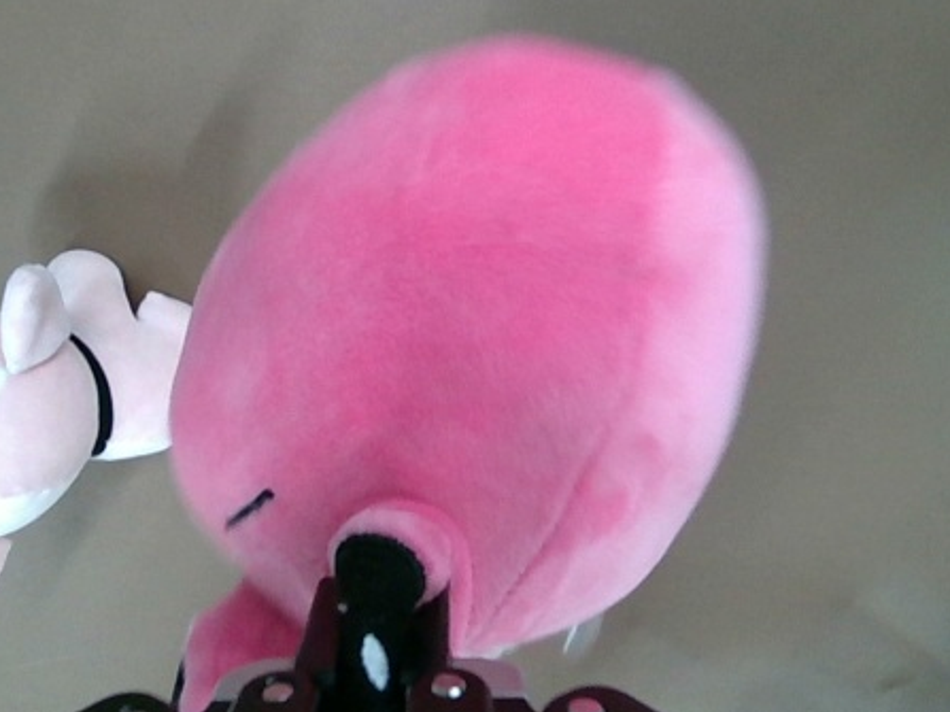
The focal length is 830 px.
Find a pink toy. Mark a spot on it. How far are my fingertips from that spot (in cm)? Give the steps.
Where the fingertips would meet: pixel (382, 621), depth ≈ 16.4 cm
Pink toy: pixel (466, 351), depth ≈ 18.3 cm
Forward = object depth - fingertip depth = 18.3 - 16.4 = 1.9 cm
Right of the fingertips ≈ 1.7 cm
Down from the fingertips ≈ -5.3 cm
Total distance = √(forward² + right² + down²) = √(1.9² + 1.7² + (-5.3)²) = 5.9 cm
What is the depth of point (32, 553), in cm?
53.9
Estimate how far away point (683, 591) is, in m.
0.562
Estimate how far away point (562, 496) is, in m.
0.180
